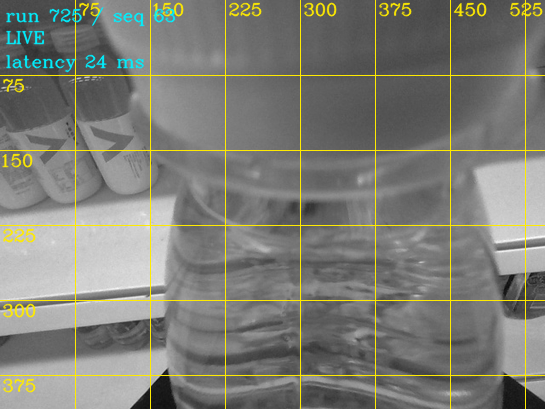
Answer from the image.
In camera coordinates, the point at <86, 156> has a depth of 402 millimetres.
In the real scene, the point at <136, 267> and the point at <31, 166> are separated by 189 millimetres, point to point.
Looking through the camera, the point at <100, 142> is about 373 millimetres away.
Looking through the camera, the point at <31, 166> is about 387 millimetres away.
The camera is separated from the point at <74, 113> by 364 millimetres.
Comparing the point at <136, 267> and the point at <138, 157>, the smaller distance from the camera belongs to the point at <136, 267>.
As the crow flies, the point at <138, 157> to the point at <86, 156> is 64 millimetres.
